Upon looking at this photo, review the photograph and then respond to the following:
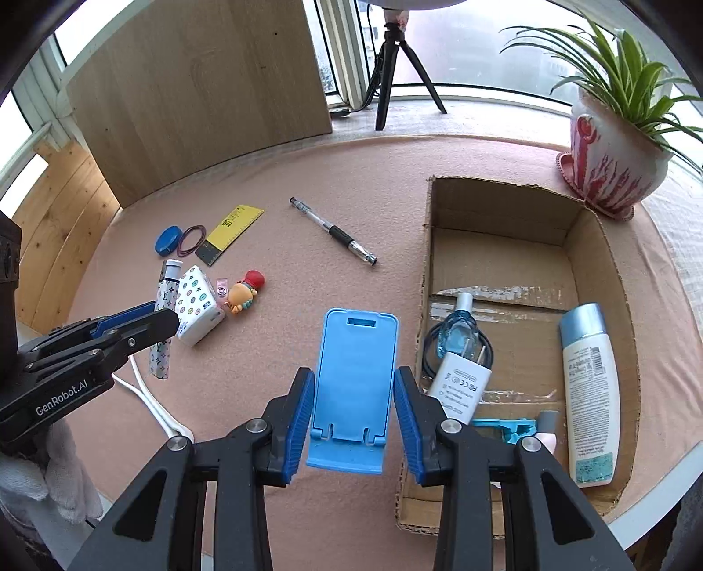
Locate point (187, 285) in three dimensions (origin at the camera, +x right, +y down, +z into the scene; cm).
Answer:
(-17.6, -2.1, 24.9)

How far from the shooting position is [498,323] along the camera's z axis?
0.203m

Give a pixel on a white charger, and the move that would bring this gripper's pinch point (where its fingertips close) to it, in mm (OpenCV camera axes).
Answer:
(459,384), offset (68, 15, 31)

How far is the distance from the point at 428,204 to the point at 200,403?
26.7cm

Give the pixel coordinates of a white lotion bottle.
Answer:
(589, 395)

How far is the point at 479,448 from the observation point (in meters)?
0.064

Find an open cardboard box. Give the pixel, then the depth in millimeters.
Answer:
(519,211), 209 millimeters

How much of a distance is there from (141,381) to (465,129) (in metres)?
0.588

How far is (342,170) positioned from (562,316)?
311mm

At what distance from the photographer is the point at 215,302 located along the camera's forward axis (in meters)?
0.238

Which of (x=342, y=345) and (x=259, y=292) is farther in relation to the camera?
(x=259, y=292)

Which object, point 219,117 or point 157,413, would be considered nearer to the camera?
point 157,413

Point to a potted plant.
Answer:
(615,145)

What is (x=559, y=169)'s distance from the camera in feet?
0.890

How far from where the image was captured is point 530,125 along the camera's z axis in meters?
0.352

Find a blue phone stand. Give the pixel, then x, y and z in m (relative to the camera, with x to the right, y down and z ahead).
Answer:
(354, 382), at (0.001, 0.034, 0.116)

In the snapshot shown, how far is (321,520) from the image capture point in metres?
0.159

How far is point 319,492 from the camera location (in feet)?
0.560

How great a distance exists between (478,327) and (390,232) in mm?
130

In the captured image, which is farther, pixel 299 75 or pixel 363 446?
pixel 299 75

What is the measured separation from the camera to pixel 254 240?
0.298 meters

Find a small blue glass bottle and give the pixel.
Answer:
[457, 334]

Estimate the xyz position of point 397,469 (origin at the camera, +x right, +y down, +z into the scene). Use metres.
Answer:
(0.033, 0.121, 0.171)
